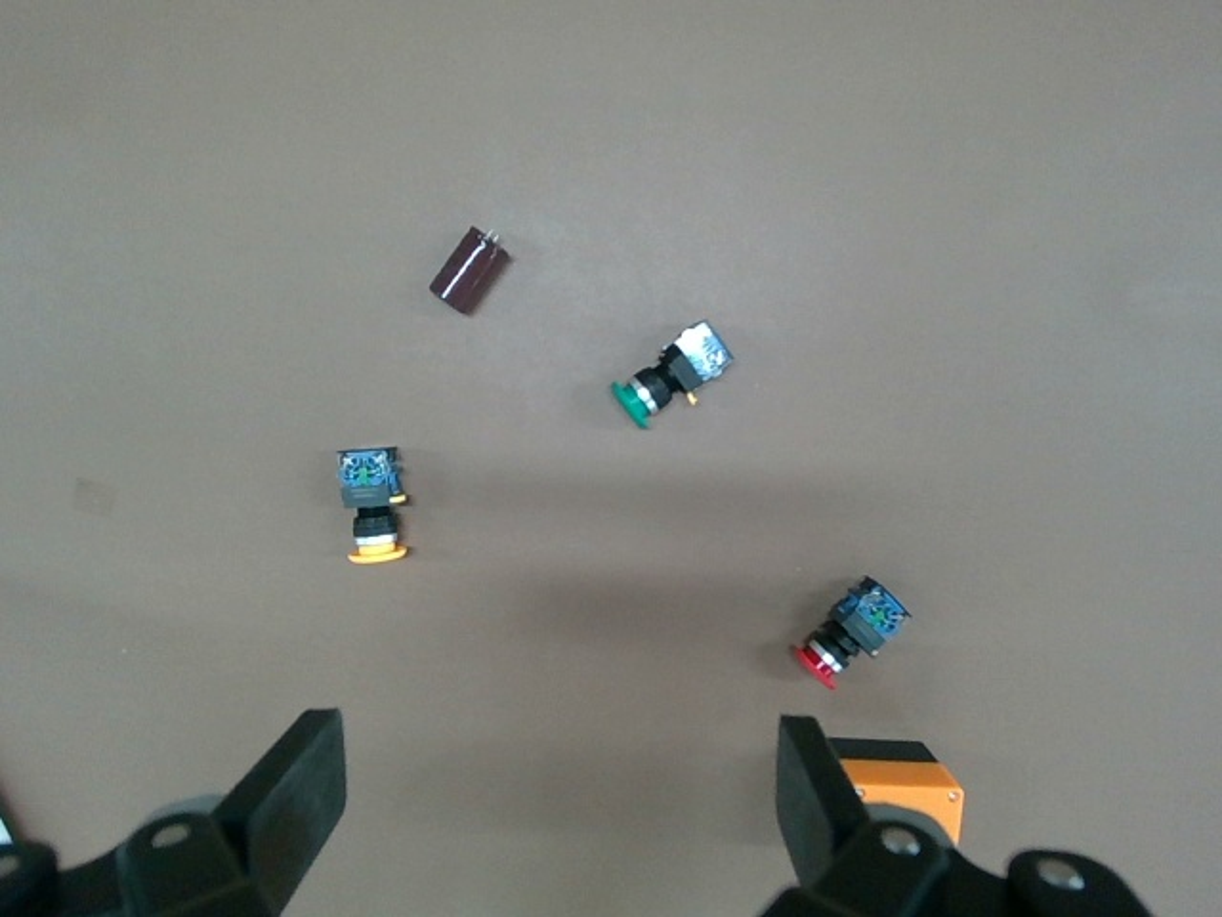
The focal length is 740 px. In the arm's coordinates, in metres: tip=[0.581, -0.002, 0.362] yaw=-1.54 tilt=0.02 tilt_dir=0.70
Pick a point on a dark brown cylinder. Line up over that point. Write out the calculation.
Dark brown cylinder: at (468, 268)
Going straight down, the gripper lands at: (602, 494)
Offset right in the picture ~ -0.085 m
Offset up in the picture ~ 0.155 m
Picture right, in the arm's axes = (cos(yaw), sin(yaw)) = (cos(-1.54), sin(-1.54)) = (0.031, -1.000)
Picture up, in the arm's axes = (-sin(yaw), cos(yaw)) = (1.000, 0.031)
Move = offset right * picture right + offset up * picture up = -0.085 * (0.031, -1.000) + 0.155 * (1.000, 0.031) = (0.152, 0.090) m
New position = tip + move = (0.581, -0.002) + (0.152, 0.090) = (0.733, 0.088) m
Distance to move = sqrt(0.152**2 + 0.090**2) = 0.177 m
Lined up to begin with (within 0.02 m)? 0.177 >= 0.02, so no
